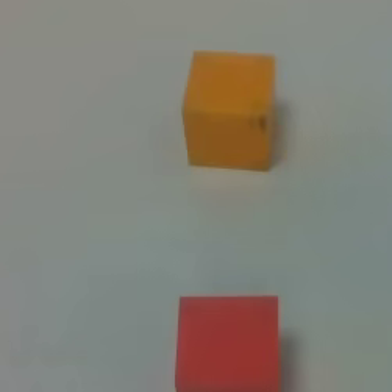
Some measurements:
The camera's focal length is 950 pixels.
**In this image, is the orange block at (230,111) narrower than 4.2 inches? (Y/N)**
Y.

**How far is the red block at (227,362) from me, looking through this camera?**
It's roughly 14.4 inches from the lens.

**From the camera, how far is the orange block at (230,111)?**
17.6 inches, roughly.

